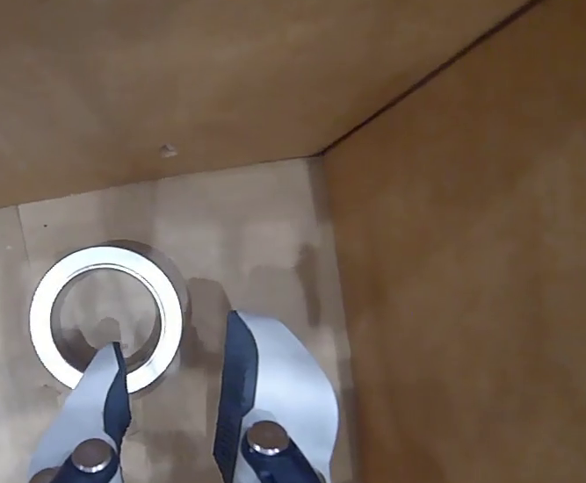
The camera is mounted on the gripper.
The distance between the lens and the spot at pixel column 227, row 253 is 0.163 metres.
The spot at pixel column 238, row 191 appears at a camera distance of 0.168 metres.
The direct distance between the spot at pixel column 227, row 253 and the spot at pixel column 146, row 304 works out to 0.037 metres.
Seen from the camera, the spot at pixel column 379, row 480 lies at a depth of 0.159 metres.
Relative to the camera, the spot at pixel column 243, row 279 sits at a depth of 0.164 metres.
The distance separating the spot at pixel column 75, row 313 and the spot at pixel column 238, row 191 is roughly 0.077 metres.
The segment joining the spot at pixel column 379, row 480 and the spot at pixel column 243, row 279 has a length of 0.093 metres.
